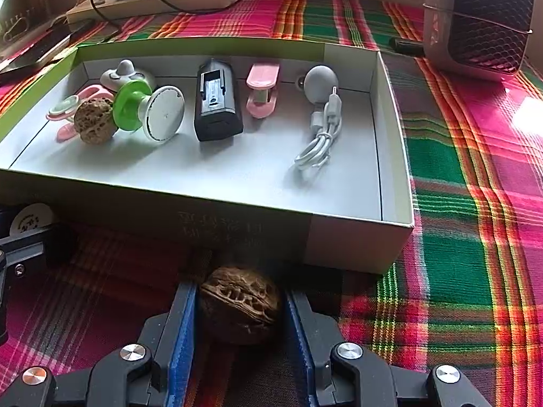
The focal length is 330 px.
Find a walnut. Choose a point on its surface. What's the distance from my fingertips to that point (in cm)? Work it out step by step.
Where the fingertips would meet: at (239, 297), depth: about 12.9 cm
Walnut: at (240, 302), depth: about 10.5 cm
Ahead = object depth - fingertip depth = 10.5 - 12.9 = -2.4 cm
Right of the fingertips: about 0.0 cm
Down from the fingertips: about -0.5 cm
Total distance = sqrt(ahead^2 + right^2 + down^2) = sqrt((-2.4)^2 + 0.0^2 + (-0.5)^2) = 2.5 cm
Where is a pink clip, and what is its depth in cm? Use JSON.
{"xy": [261, 81], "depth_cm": 18.5}
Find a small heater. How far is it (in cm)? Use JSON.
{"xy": [479, 4], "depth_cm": 17.8}
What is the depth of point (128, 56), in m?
0.235
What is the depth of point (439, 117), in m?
0.198
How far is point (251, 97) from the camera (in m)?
0.194
